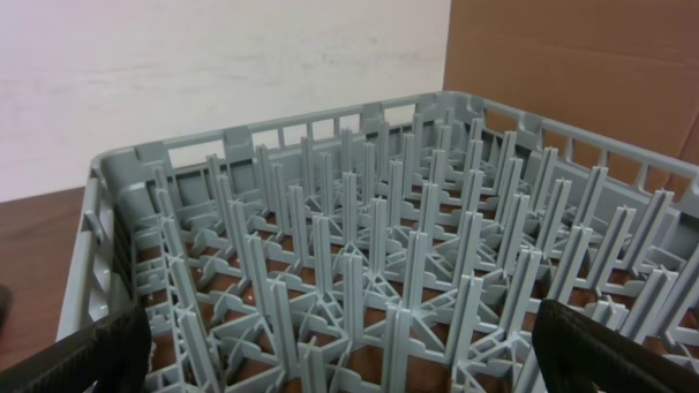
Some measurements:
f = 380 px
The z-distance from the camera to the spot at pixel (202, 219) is 41.8 cm.
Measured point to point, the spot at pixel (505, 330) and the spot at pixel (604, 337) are 23.4 cm apart.
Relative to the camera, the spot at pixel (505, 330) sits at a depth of 28.3 cm.
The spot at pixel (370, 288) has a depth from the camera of 32.3 cm.
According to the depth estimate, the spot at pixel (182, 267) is 25.2 cm from the camera.
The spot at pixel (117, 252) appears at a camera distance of 31.4 cm.
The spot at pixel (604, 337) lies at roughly 7.2 cm from the camera.
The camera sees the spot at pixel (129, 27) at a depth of 47.1 cm.
